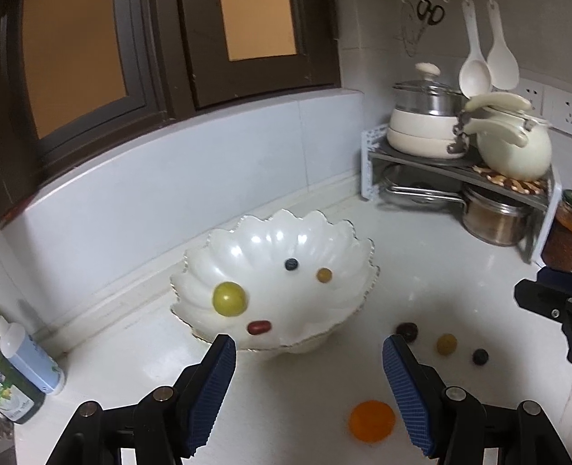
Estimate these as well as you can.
Please tell me the depth of pixel (91,129) as seen from the camera. Measure in cm. No need to be exact. Say it as you would aloud. Forty-one centimetres.
Tell me if pixel (533,166) is nearer to the camera than 20 centimetres. Reply YES or NO. NO.
Depth of pixel (120,331) from the viewer in cm? No need to be exact. Say it as you would aloud. Thirty-nine centimetres.
What's the depth of pixel (480,274) in this frame in cm? No need to be exact. Say it as you would aloud. Thirty-eight centimetres.
Compute the depth of pixel (216,79) in camera coordinates. Measure in cm. No need to be exact. Say it as you would aloud. Forty-five centimetres.
Estimate the camera's range to pixel (125,164). Measure in cm. No need to be exact. Say it as you would aloud. Thirty-six centimetres.
